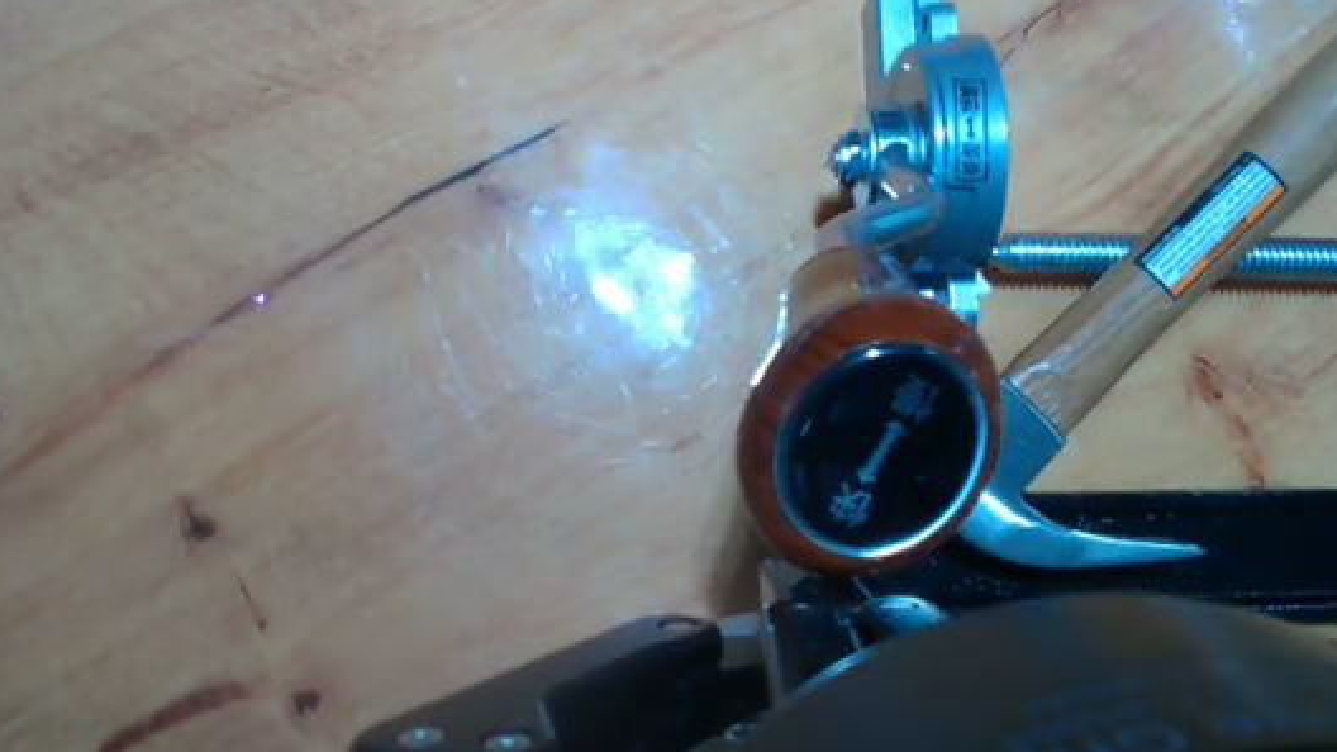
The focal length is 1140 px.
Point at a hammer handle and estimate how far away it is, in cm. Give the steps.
Location: (1330, 110)
Opposite edges: (1203, 175), (1264, 236)
Span in the image = √((1264 − 1203)² + (236 − 175)²) = 86 px
Physical span ≈ 2.8 cm
Depth = focal length × physical span / span in the image = 1140 × 2.8 / 86 = 37.1 cm
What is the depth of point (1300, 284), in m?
0.423
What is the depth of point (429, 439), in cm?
42.1
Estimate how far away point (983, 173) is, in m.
0.343
